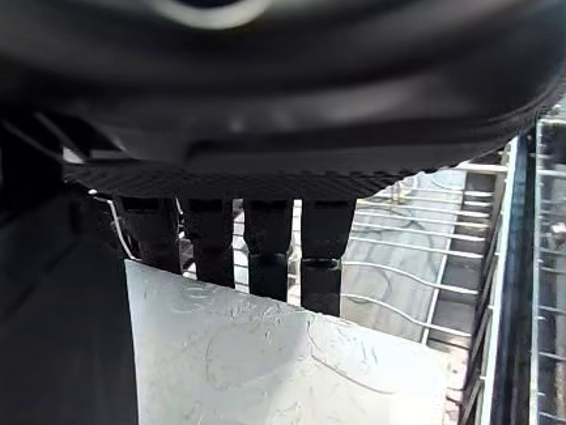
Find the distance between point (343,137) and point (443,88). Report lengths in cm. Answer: 1.6 cm
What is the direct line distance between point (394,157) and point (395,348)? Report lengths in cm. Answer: 5.7 cm
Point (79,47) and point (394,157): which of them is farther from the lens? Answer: Point (394,157)
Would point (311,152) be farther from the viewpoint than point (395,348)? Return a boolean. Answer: False
